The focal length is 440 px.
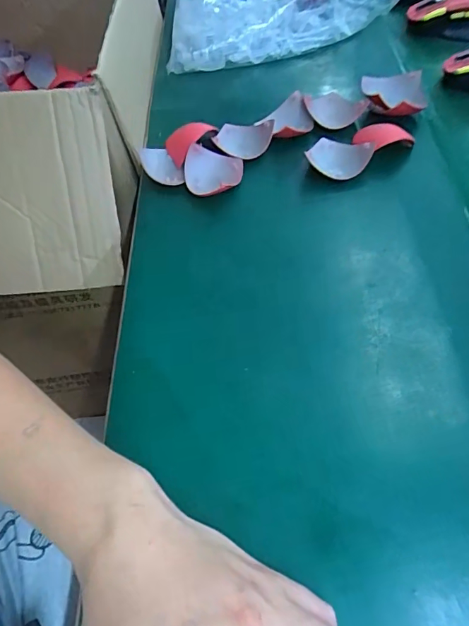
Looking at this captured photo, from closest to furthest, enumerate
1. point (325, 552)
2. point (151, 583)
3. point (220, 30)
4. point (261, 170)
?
point (151, 583) → point (325, 552) → point (261, 170) → point (220, 30)

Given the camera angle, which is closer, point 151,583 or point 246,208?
point 151,583

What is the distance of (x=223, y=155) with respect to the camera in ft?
1.42

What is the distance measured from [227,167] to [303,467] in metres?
0.29

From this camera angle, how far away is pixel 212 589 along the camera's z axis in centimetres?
20.5

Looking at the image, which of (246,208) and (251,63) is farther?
(251,63)

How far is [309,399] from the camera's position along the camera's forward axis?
30.5 cm

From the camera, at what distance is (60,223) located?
41.6 cm

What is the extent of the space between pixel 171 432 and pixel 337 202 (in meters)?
0.25

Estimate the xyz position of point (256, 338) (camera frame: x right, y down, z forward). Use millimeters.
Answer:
(17, 20, 333)

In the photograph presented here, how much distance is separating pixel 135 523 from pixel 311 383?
148 mm

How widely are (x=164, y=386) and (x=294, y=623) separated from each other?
0.16 meters

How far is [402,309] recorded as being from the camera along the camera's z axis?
34.1 centimetres

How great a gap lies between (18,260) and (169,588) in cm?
33.2

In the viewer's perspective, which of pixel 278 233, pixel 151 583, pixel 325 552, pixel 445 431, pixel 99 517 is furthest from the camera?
pixel 278 233

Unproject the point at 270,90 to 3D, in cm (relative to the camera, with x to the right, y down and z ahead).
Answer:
(4.7, -29.6, 58.3)

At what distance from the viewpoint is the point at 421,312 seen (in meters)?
0.34

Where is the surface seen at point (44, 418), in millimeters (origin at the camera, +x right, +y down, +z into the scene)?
(-112, 62, 259)

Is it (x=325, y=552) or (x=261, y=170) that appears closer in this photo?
(x=325, y=552)

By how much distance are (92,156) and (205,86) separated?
235 mm

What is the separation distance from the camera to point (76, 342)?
29.60 inches

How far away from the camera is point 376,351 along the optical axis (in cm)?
32.1

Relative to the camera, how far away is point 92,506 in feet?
0.75
